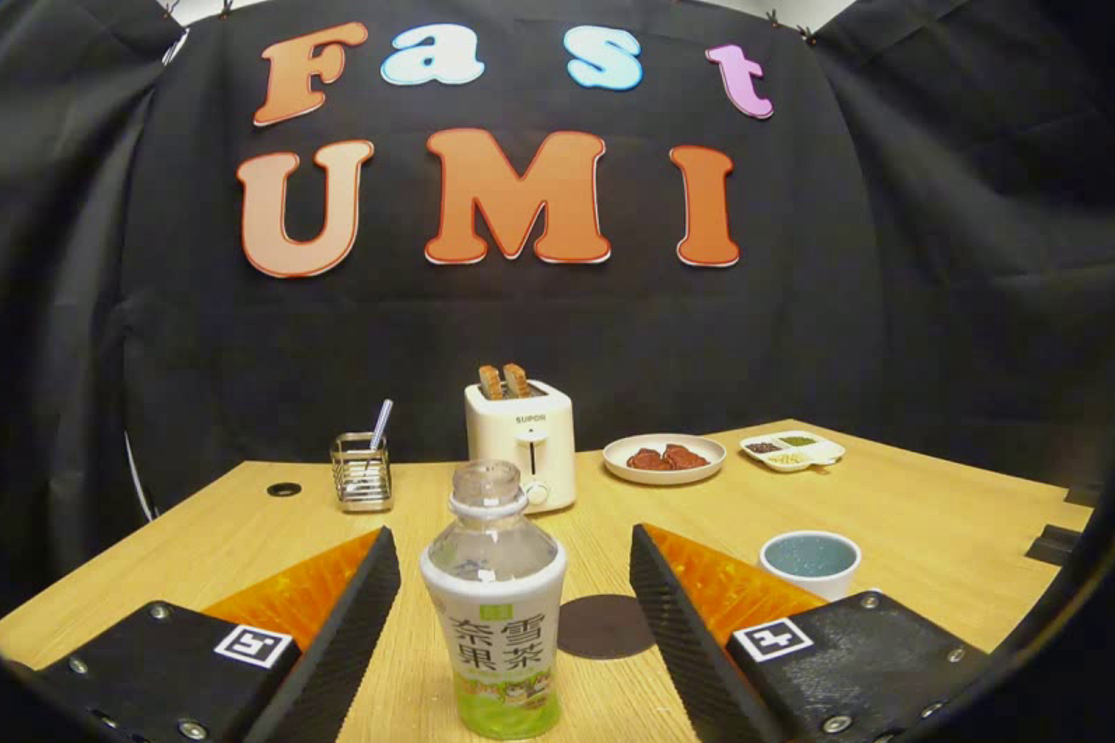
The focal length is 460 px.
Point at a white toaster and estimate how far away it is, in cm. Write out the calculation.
Location: (518, 427)
Opposite edges: (469, 451), (574, 444)
Span in pixels = sqrt((574 - 469)^2 + (451 - 444)^2) = 105 px
Physical span: about 12.7 cm
Depth = focal length * physical span / span in pixels = 460 * 12.7 / 105 = 55.6 cm
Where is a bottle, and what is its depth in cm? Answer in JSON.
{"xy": [493, 560], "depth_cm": 17.0}
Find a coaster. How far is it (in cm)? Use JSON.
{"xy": [605, 634], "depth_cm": 29.0}
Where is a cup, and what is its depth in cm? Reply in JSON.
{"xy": [810, 557], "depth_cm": 23.9}
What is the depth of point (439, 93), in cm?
79.2
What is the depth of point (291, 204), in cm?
77.2
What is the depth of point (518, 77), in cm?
81.0
